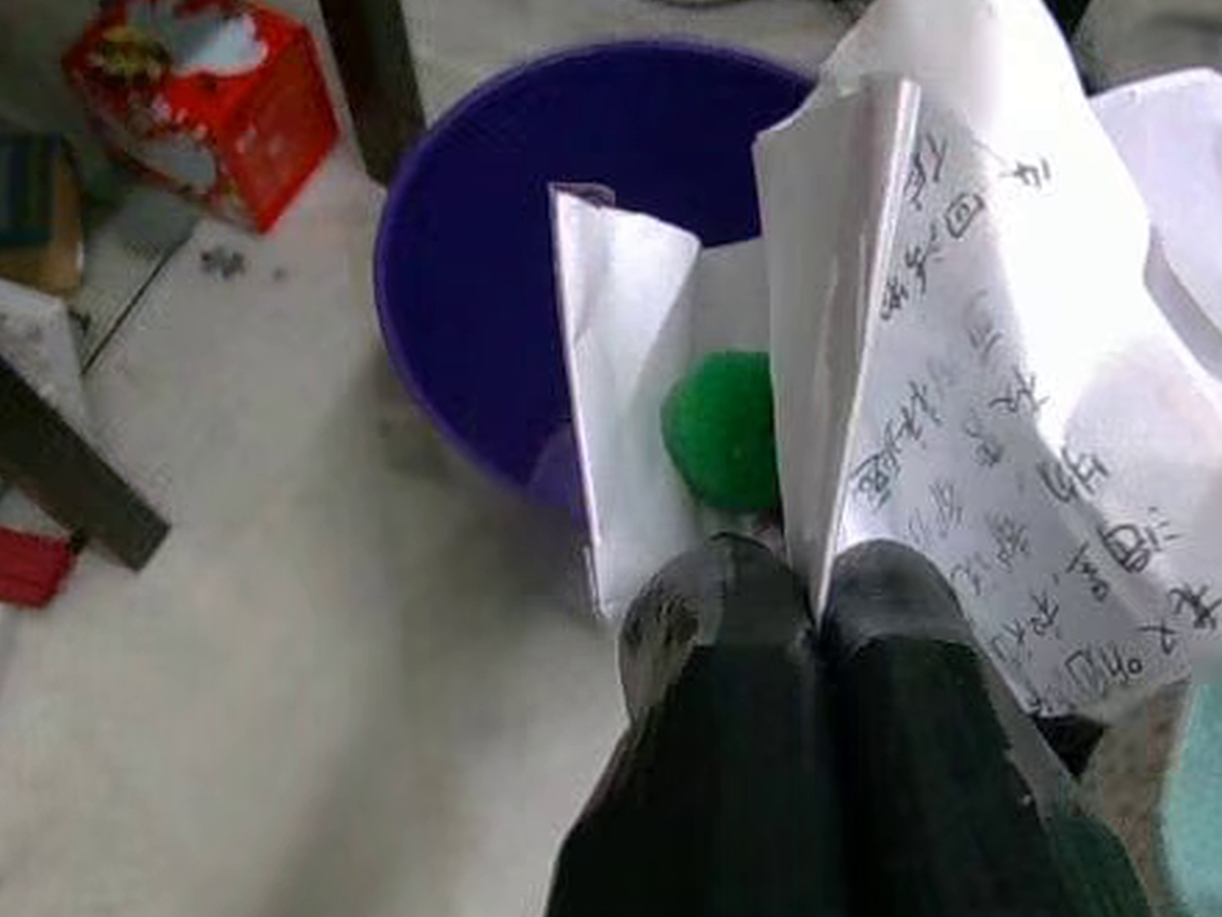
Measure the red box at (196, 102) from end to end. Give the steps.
Actual size ≈ 14.5 cm
Endpoints: (156, 176), (252, 4)
Apparent size = √((252 − 156)² + (176 − 4)²) = 197 px
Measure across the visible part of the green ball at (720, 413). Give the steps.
Actual size ≈ 1.7 cm
Endpoints: (720, 353), (720, 508)
Apparent size = 508 − 353 = 155 px
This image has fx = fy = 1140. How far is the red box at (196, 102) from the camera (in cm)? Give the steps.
Depth = focal length × actual size / apparent size = 1140 × 14.5 / 197 = 83.9 cm
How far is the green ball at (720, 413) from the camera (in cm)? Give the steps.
Depth = focal length × actual size / apparent size = 1140 × 1.7 / 155 = 12.5 cm
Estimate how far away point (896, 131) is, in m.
0.094
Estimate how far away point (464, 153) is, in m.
0.556
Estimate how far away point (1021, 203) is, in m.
0.109
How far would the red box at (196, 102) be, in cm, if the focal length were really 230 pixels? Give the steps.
Depth = focal length × actual size / apparent size = 230 × 14.5 / 197 = 16.9 cm
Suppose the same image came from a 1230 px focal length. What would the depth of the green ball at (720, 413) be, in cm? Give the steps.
Depth = focal length × actual size / apparent size = 1230 × 1.7 / 155 = 13.5 cm
